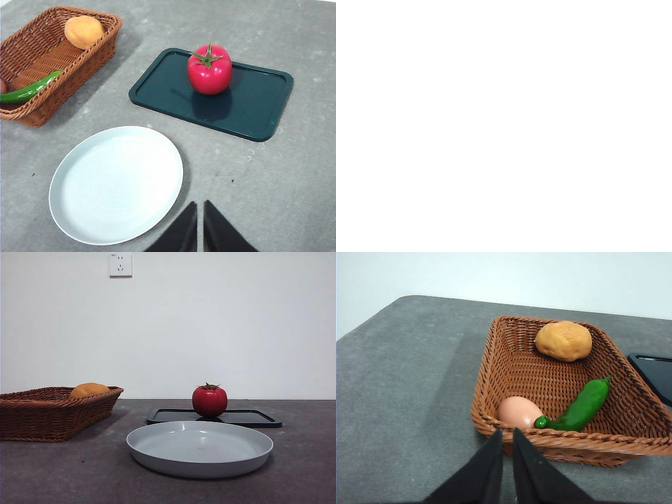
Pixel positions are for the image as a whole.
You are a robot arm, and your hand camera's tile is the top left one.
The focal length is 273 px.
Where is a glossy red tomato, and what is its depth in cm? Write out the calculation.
Pixel: (210, 69)
Edges: (207, 45), (212, 94)
Apparent span = √((212 − 207)² + (94 − 45)²) = 49 px
Real span ≈ 8.1 cm
Depth = focal length × real span ÷ apparent span = 273 × 8.1 ÷ 49 = 45.1 cm
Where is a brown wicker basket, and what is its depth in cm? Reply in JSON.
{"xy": [36, 60], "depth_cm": 57.6}
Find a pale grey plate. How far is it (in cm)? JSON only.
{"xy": [115, 181], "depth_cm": 39.3}
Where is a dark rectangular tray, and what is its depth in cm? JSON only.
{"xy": [261, 103], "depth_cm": 46.4}
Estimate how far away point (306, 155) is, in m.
0.401
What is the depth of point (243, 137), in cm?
42.6
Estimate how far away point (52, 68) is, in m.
0.556
